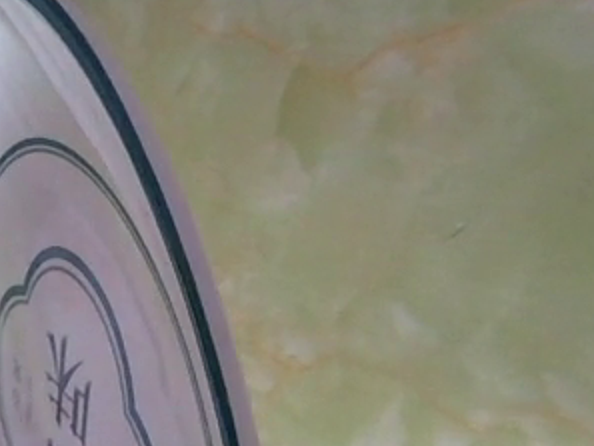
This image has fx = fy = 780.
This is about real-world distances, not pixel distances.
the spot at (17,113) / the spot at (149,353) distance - 4.9 cm.
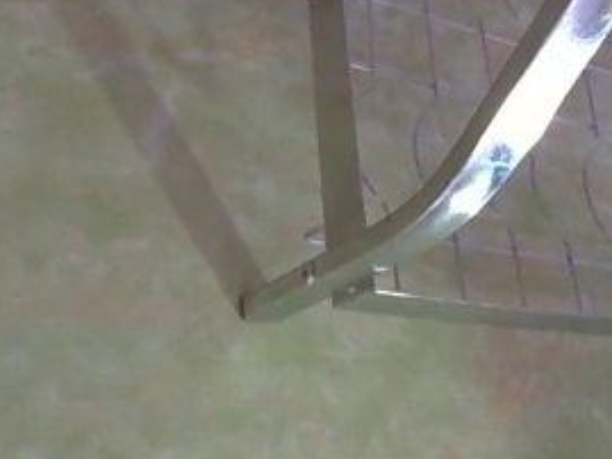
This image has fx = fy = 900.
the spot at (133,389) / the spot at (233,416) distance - 4.4 cm.
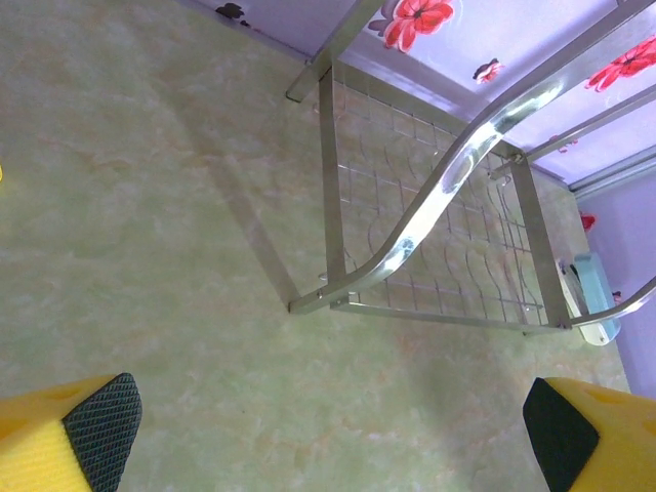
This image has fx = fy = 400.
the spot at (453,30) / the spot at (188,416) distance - 55.0 cm.
